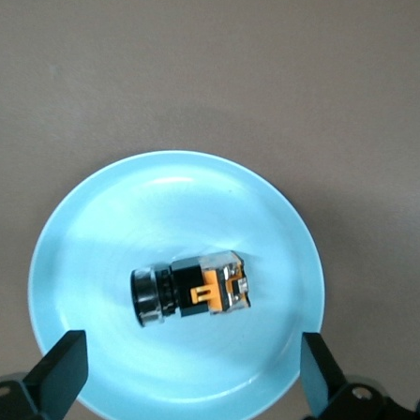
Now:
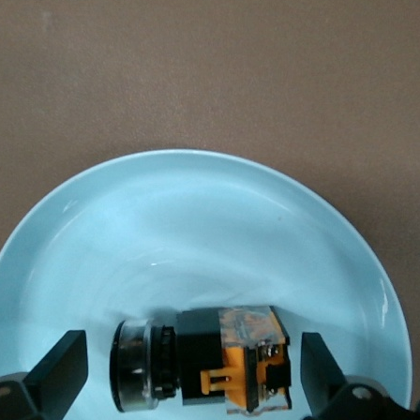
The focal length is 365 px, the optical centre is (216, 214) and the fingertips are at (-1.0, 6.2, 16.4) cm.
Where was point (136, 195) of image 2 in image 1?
[130, 187]
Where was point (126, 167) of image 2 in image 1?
[121, 168]
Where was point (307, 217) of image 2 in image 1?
[249, 188]
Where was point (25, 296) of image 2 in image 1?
[58, 263]
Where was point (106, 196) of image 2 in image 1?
[109, 189]
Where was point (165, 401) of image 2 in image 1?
[170, 317]
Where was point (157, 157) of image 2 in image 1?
[142, 158]
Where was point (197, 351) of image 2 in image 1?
[187, 278]
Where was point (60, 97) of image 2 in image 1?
[67, 124]
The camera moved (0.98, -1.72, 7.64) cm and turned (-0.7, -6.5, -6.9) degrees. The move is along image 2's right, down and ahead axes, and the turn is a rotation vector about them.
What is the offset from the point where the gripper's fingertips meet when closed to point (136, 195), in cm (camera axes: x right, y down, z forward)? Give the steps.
Match in image 1: (130, 187)
Lens distortion: small
Without the rotation = (130, 187) rotated by (0.7, 6.5, 6.9) degrees = (177, 176)
Shift in x = 177 - 136 = 41 px
Pixels from centre = 177 - 216 = -39 px
Depth = (focal length * move right - pixels from centre * move ahead) / shift = (365 * 0.98 - (-39) * 7.64) / 41 = (357.7 - (-297.96)) / 41 = 655.66 / 41 = 16.0 cm
Right of the camera = (x - centre x) * depth / focal length = (136 - 216) * 16.0 / 365 = -3.5 cm
Down from the camera = (y - centre y) * depth / focal length = (195 - 214) * 16.0 / 365 = -0.8 cm
Offset = (right, down, depth) - fingertips = (-3.5, -0.8, 16.0) - (-1.0, 6.2, 16.4) = (-2.5, -7.0, -0.4) cm
Between the fingers? no
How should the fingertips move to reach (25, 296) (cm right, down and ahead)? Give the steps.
Match in image 1: (58, 263)
Lens distortion: small
Without the rotation = (58, 263) rotated by (0.7, 6.5, 6.9) degrees = (101, 240)
Shift in x = 101 - 25 = 76 px
Pixels from centre = 101 - 216 = -115 px
Depth = (focal length * move right - pixels from centre * move ahead) / shift = (365 * 0.98 - (-115) * 7.64) / 76 = (357.7 - (-878.6)) / 76 = 1236.3 / 76 = 16.3 cm
Right of the camera = (x - centre x) * depth / focal length = (25 - 216) * 16.3 / 365 = -8.5 cm
Down from the camera = (y - centre y) * depth / focal length = (296 - 214) * 16.3 / 365 = 3.7 cm
Offset = (right, down, depth) - fingertips = (-8.5, 3.7, 16.3) - (-1.0, 6.2, 16.4) = (-7.5, -2.5, -0.1) cm
Between the fingers? no
